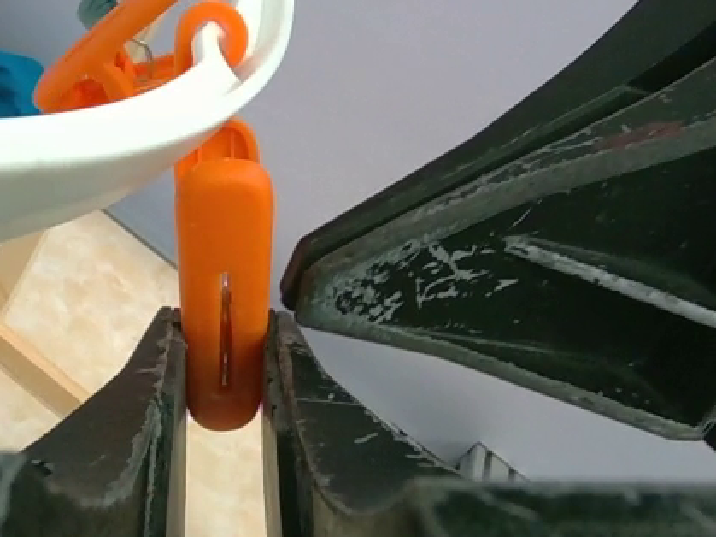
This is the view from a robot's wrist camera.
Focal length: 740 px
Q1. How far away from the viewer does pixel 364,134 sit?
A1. Approx. 0.721 m

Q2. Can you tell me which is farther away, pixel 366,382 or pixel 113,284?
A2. Pixel 366,382

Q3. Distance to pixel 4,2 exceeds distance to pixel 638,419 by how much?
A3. Approx. 0.586 m

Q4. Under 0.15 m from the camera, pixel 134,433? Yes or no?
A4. Yes

